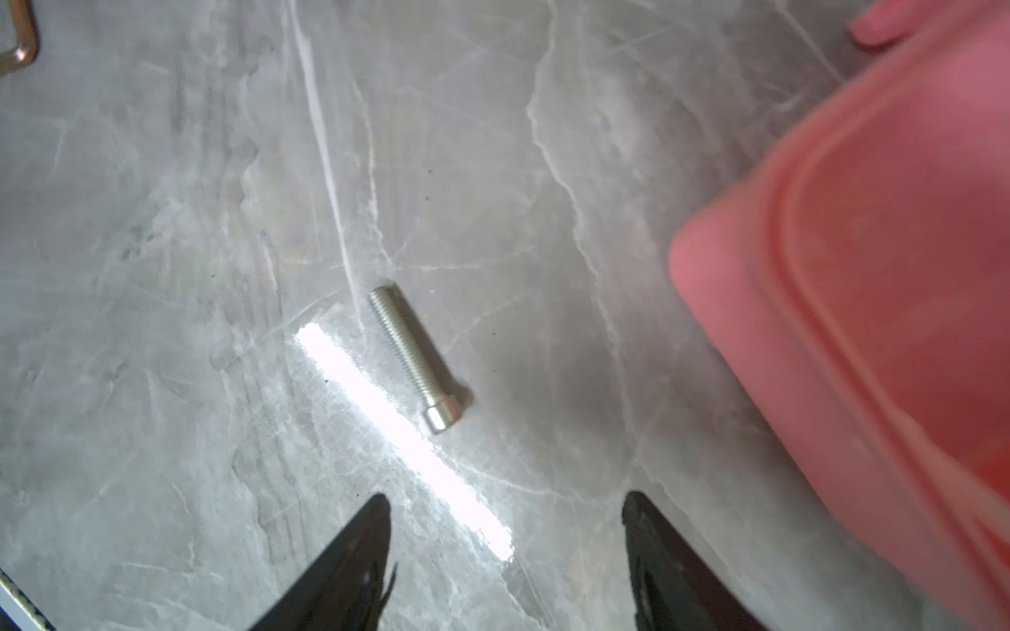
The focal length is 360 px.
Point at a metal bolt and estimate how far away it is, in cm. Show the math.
Position in the image: (443, 408)
Edges: (380, 287), (449, 426)
Apparent span = sqrt((449 - 380)^2 + (426 - 287)^2) = 155 px
Physical span ≈ 6.3 cm
Distance from the camera = focal length * physical span / apparent span = 360 * 6.3 / 155 = 14.6 cm
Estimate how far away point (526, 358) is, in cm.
15.1
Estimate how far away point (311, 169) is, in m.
0.15
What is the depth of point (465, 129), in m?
0.15
